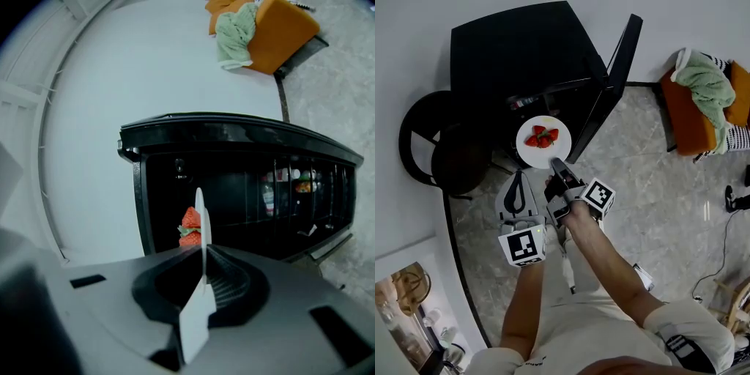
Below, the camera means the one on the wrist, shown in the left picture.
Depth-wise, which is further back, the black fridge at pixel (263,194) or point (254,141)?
black fridge at pixel (263,194)
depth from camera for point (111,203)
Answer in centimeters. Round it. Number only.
81
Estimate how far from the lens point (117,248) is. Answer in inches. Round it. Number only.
34
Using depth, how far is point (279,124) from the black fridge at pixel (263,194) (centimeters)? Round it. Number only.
44
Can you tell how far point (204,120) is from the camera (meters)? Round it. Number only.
0.17
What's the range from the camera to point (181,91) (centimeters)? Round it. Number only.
69
